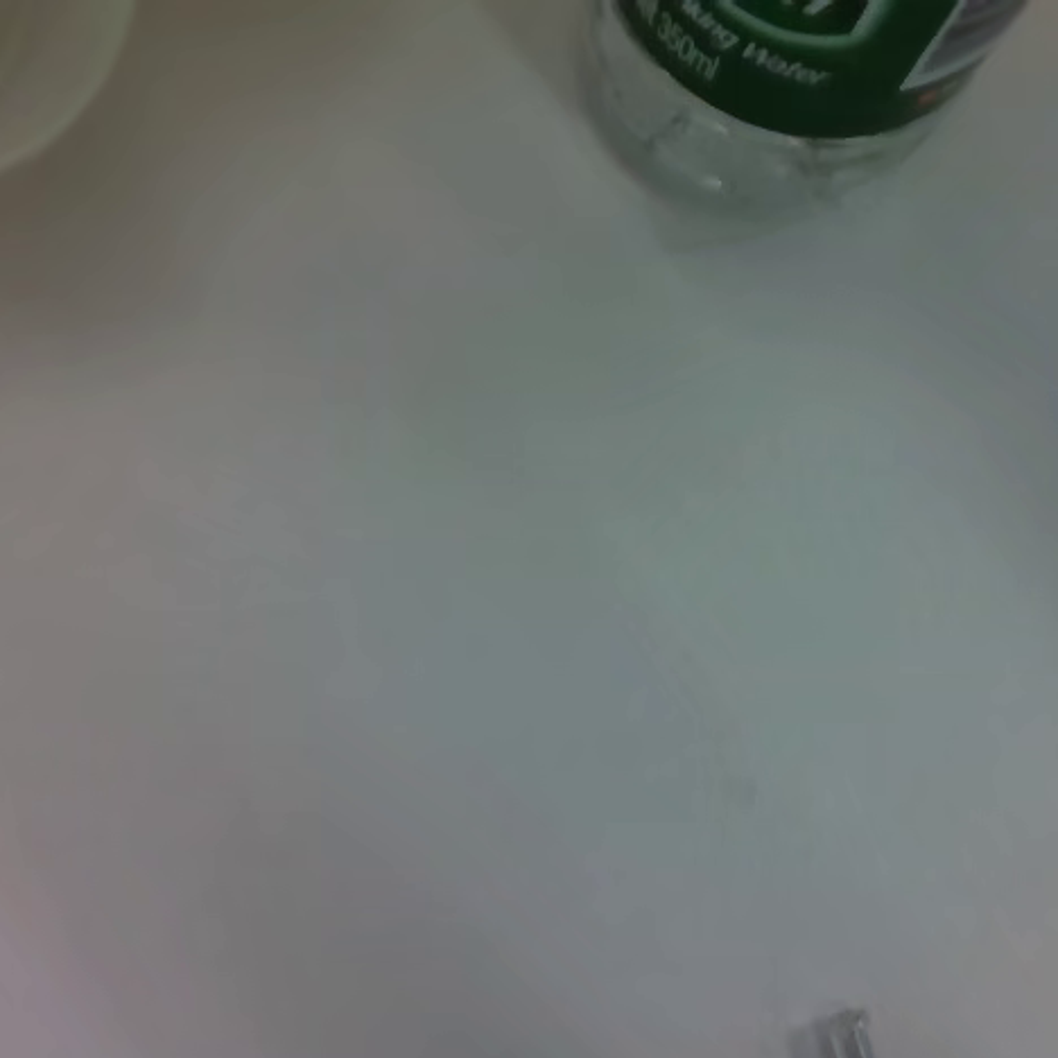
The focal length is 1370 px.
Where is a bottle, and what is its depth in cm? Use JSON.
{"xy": [753, 102], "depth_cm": 18.4}
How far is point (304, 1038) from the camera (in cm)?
18.5
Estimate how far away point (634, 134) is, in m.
0.211
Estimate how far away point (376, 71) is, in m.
0.216
